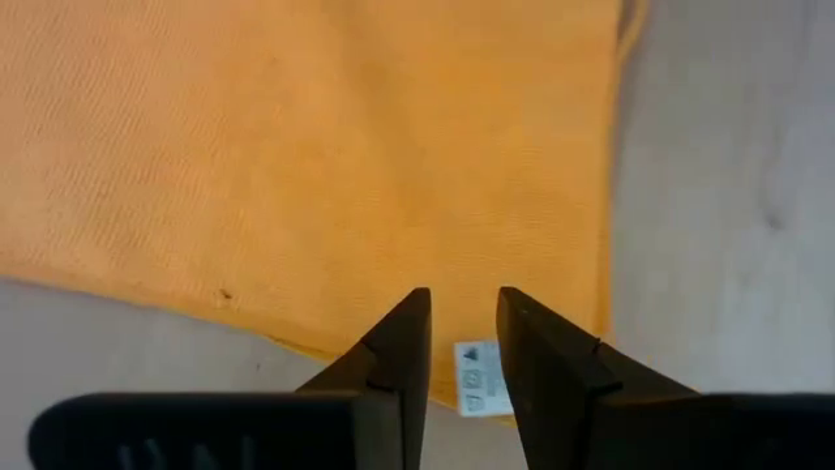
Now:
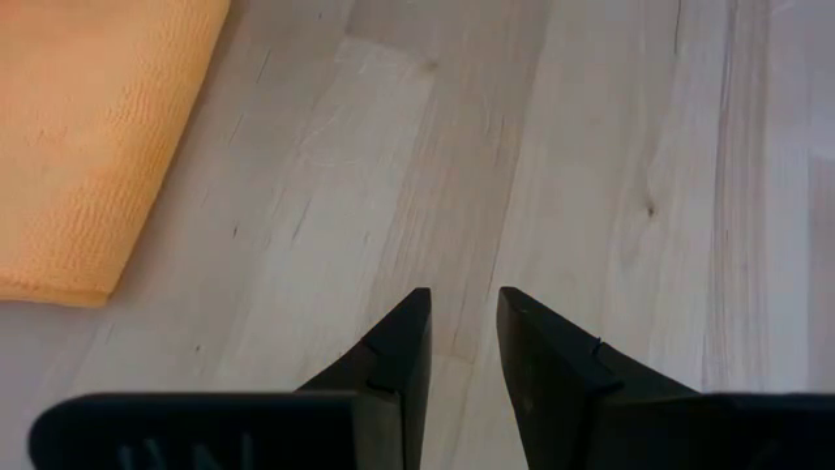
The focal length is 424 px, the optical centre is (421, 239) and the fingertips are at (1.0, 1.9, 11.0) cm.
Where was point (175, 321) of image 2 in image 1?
[229, 332]
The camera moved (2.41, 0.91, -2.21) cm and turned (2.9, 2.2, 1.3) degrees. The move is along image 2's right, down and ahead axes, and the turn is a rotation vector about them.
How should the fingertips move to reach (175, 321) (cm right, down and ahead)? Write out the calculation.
Same point in image 1: (229, 332)
Lens distortion: small
With the camera's turn undone = (229, 332) rotated by (-2.9, -2.2, -1.3) degrees = (209, 361)
Parallax in y = 361 - 321 = 40 px
Pixels from centre = 361 - 239 = 122 px
Depth = (focal length * move down - pixels from centre * move ahead) / parallax = (424 * 0.91 - 122 * (-2.21)) / 40 = (385.84 - (-269.62)) / 40 = 655.46 / 40 = 16.4 cm
Right of the camera = (x - centre x) * depth / focal length = (175 - 421) * 16.4 / 424 = -9.5 cm
Down from the camera = (y - centre y) * depth / focal length = (321 - 239) * 16.4 / 424 = 3.2 cm
Offset = (right, down, depth) - fingertips = (-9.5, 3.2, 16.4) - (1.0, 1.9, 11.0) = (-10.5, 1.3, 5.4) cm
Between the fingers? no
